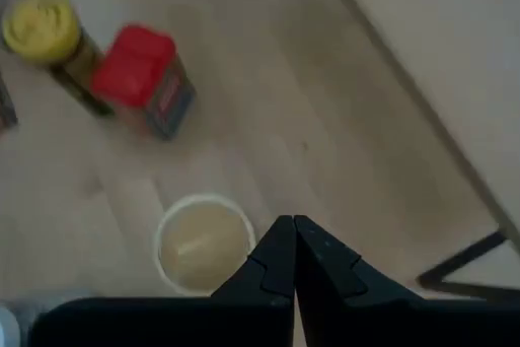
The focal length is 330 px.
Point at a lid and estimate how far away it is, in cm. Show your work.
Position in the image: (128, 77)
Edges: (114, 100), (153, 31)
Size in pixels = sqrt((153 - 114)^2 + (100 - 31)^2) = 79 px
Real size ≈ 6.2 cm
Distance from the camera = focal length * real size / size in pixels = 330 * 6.2 / 79 = 25.9 cm
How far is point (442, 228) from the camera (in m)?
0.30
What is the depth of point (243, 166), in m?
0.32
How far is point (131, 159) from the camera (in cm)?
31.7
